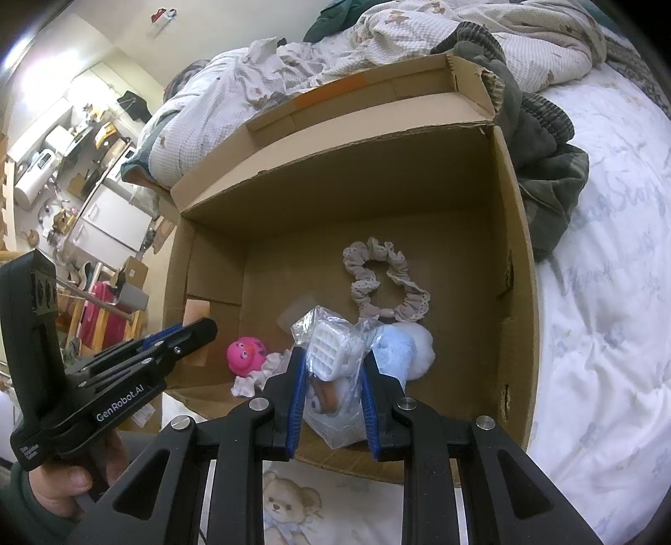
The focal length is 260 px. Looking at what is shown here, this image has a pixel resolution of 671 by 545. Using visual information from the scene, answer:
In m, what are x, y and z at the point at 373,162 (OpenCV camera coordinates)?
(0.025, -0.082, 0.149)

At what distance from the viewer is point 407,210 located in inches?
8.29

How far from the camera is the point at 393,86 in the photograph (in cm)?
21.9

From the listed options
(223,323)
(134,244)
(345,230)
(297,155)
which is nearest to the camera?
(297,155)

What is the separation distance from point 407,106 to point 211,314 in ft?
0.933

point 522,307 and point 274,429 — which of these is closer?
point 274,429

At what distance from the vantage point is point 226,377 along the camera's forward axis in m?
0.265

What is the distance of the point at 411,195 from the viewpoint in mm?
186

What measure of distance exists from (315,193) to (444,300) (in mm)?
133

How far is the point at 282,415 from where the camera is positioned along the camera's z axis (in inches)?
2.96

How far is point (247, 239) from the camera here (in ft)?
0.970

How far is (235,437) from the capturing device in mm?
61

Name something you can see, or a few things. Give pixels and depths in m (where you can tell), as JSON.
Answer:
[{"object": "open cardboard box", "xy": [516, 235], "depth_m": 0.100}, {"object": "pink rubber toy", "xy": [245, 354], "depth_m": 0.237}, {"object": "white toy", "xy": [331, 356], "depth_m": 0.107}, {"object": "beige lace scrunchie", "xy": [386, 285]}, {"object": "camouflage garment", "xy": [545, 168]}, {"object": "fluffy light-blue scrunchie", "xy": [403, 352], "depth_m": 0.145}]

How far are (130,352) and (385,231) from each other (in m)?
0.241

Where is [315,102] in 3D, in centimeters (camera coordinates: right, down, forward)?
(-2.3, -23.6, 26.0)

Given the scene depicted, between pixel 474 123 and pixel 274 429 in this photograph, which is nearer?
pixel 274 429

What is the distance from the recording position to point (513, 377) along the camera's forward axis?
0.358 ft

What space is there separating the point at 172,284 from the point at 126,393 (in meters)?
0.155
